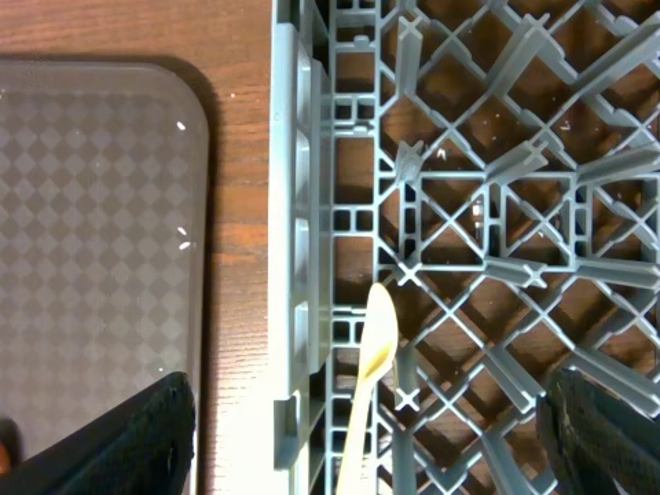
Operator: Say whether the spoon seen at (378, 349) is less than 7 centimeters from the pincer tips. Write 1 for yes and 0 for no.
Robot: 0
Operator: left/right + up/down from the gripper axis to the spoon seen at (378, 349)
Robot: 1.0 centimeters to the right, then 8.7 centimeters down
